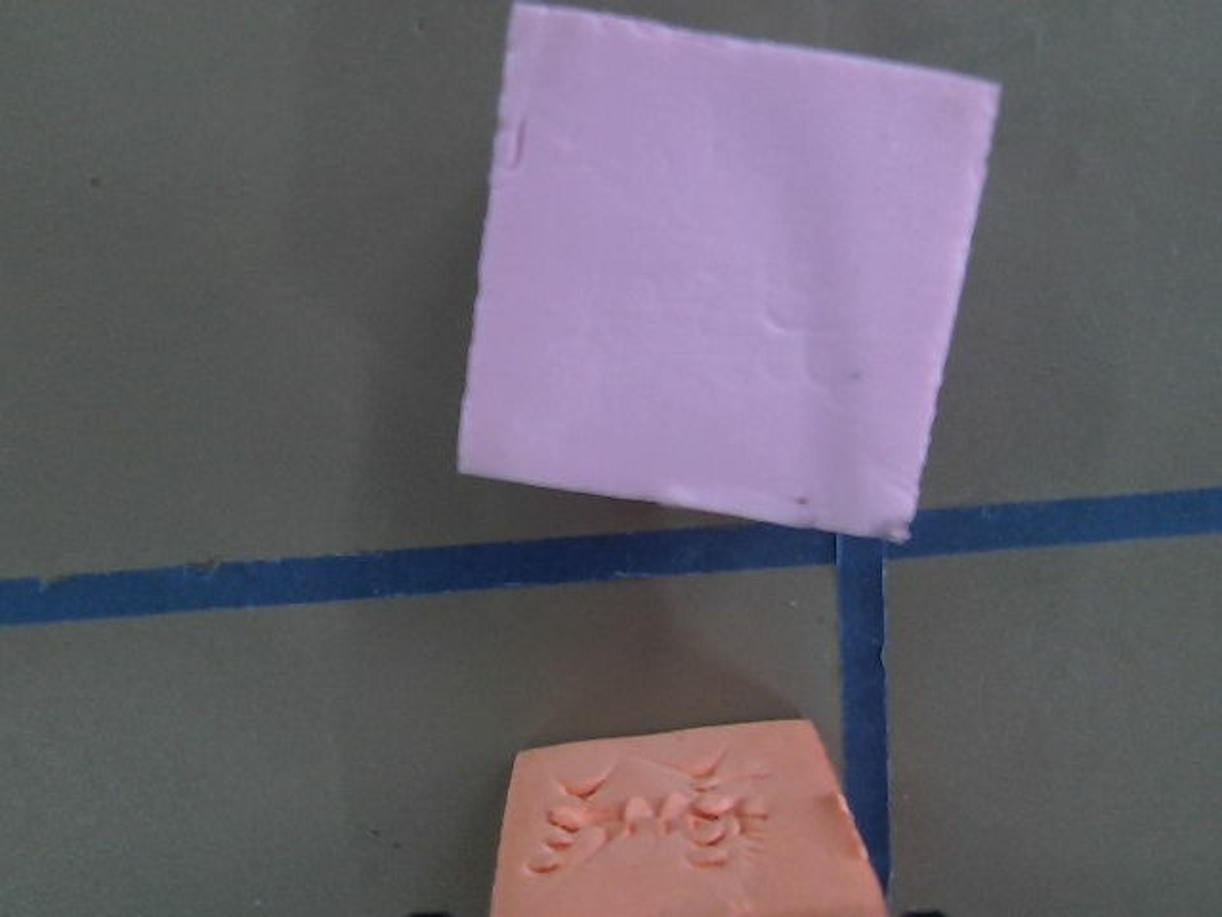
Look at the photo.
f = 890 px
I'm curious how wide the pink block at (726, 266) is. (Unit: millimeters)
Looks like 62 millimeters.
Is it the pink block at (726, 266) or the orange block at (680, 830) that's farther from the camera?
Looks like the orange block.
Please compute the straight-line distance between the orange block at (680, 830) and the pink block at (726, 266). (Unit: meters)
About 0.091 meters.
